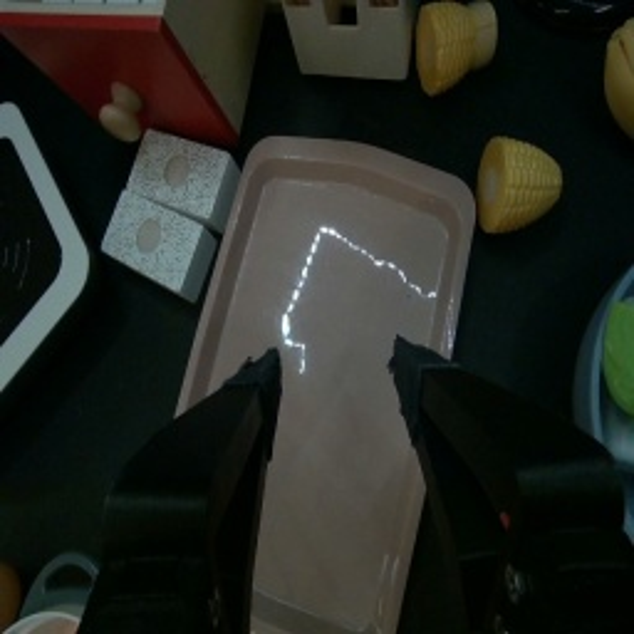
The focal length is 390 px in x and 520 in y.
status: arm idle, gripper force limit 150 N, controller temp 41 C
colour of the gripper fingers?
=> Black
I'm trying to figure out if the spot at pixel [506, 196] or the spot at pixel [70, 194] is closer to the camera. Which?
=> spot at pixel [506, 196]
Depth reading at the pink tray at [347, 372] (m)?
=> 0.252
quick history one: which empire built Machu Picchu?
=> The Inca Empire built Machu Picchu.
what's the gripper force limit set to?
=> 150 N
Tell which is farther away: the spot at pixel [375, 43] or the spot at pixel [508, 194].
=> spot at pixel [375, 43]
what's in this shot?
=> Two black gripper fingers reach over an empty pinkish tray on a dark surface, with speckled white blocks, yellow corn-like toy pieces and other toy items around it.
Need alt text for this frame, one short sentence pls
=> Robot gripper above a dark tabletop with a tray and toy food pieces.
